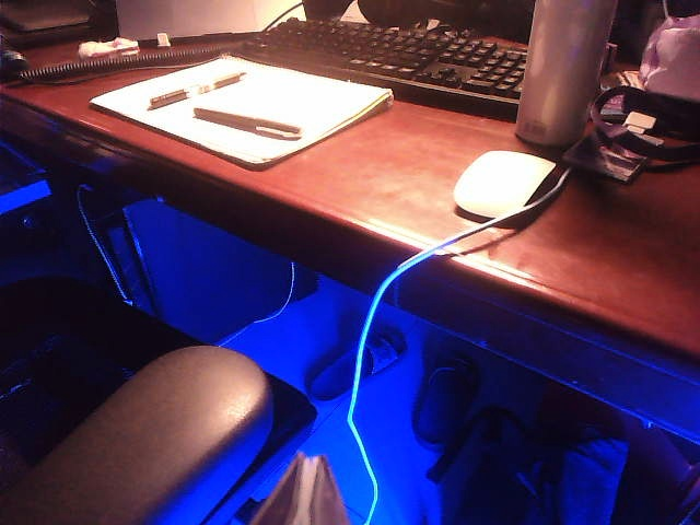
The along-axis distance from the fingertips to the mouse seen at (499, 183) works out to 31.0cm.
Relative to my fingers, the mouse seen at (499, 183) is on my right.
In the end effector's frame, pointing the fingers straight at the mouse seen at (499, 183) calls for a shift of 11.7cm to the right and 5.5cm down.
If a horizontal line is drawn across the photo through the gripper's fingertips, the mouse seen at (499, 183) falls above it.
